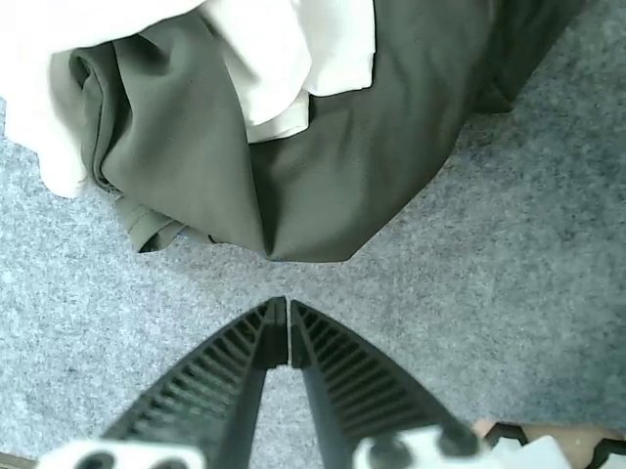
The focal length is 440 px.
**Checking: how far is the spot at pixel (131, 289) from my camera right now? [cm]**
29.1 centimetres

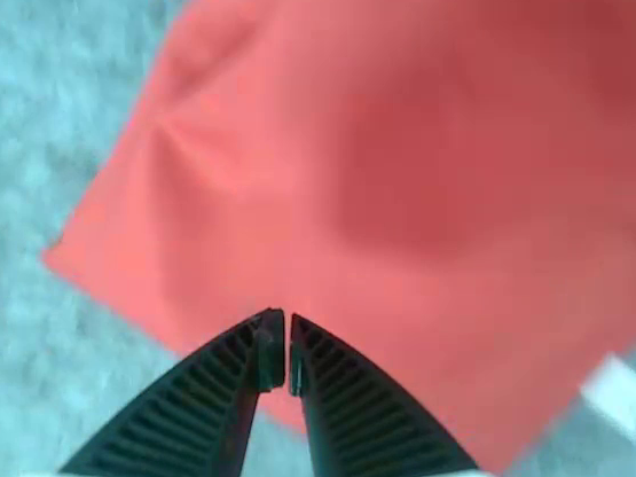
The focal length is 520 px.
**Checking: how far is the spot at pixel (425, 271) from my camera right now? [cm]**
16.7 centimetres

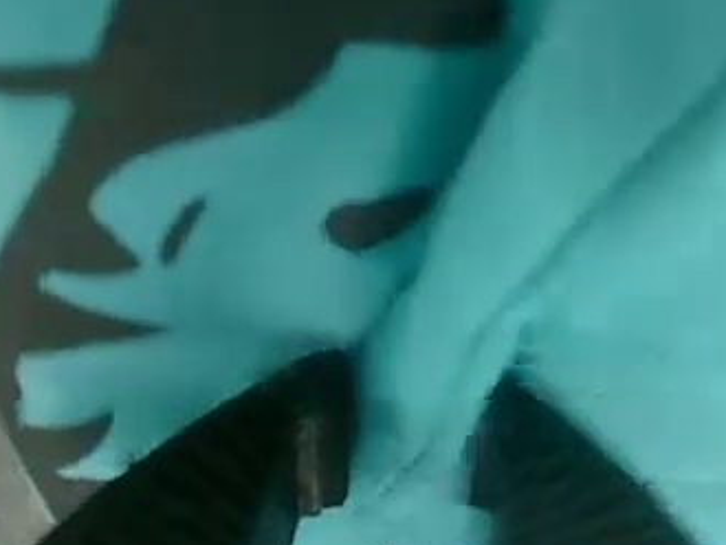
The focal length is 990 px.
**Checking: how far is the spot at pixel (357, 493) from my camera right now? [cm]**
12.6 centimetres

